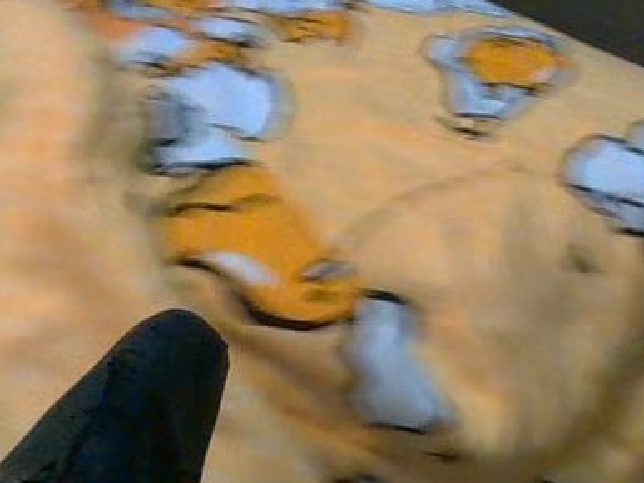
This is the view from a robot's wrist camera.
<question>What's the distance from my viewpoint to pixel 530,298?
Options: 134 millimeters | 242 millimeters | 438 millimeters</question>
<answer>438 millimeters</answer>
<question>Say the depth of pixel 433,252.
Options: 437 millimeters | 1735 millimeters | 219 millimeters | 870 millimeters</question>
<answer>437 millimeters</answer>
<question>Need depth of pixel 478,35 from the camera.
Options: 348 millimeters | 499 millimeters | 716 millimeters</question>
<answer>716 millimeters</answer>
